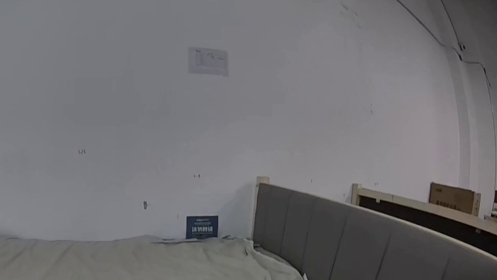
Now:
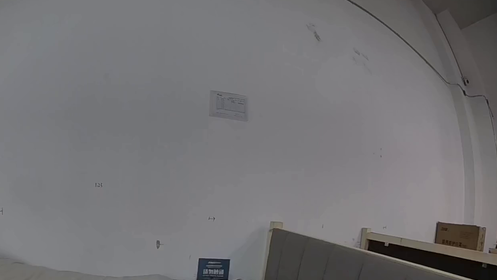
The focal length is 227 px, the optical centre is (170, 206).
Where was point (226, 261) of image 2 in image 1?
[215, 218]
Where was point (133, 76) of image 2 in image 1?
[109, 40]
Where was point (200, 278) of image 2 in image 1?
[189, 236]
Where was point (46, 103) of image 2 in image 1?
[23, 77]
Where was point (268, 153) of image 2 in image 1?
[251, 107]
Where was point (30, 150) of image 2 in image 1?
[12, 126]
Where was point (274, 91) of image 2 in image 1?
[256, 45]
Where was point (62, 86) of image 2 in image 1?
[38, 58]
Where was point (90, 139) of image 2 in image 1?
[70, 107]
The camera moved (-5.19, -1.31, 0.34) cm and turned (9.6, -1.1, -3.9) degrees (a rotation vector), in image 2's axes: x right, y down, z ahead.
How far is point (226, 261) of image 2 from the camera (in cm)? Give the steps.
Match in image 1: (215, 218)
Lens distortion: small
With the camera's turn undone = (215, 218) rotated by (-9.6, 1.1, 3.9) degrees = (218, 260)
Disparity in x = 218 − 226 = -8 px, too small to triangulate
Depth ≈ 119.6 cm
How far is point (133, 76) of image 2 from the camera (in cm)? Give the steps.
Match in image 1: (109, 40)
Lens distortion: too large to triangulate
Depth ≈ 114.2 cm
